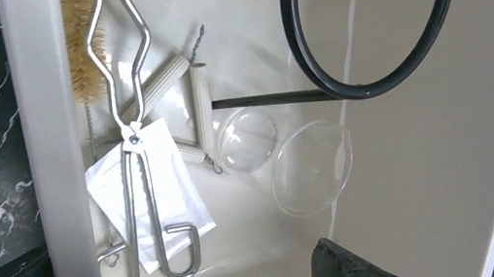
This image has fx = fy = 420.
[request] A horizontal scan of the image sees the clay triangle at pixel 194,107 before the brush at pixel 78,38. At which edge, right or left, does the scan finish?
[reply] Left
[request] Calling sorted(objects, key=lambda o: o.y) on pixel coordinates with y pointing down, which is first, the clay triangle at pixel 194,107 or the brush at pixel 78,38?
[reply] The brush
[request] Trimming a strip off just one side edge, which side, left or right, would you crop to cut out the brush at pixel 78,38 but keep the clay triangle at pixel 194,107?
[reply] Left
